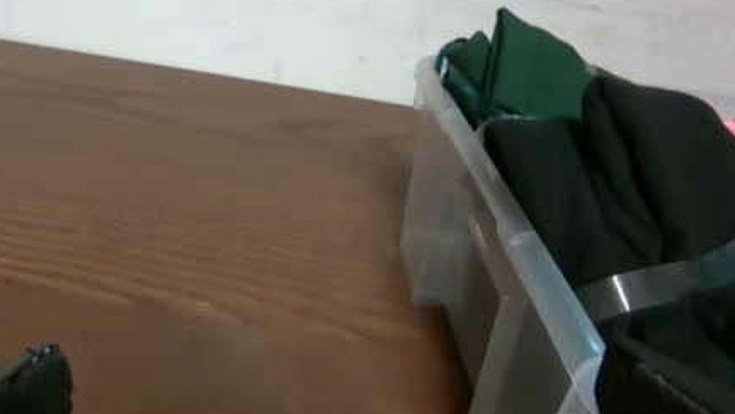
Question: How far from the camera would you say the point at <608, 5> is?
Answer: about 56.9 centimetres

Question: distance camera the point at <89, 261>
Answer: about 33.3 centimetres

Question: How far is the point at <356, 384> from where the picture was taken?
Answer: about 30.6 centimetres

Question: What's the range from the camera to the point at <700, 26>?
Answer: about 58.6 centimetres

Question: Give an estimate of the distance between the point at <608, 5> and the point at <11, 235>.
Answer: about 57.2 centimetres

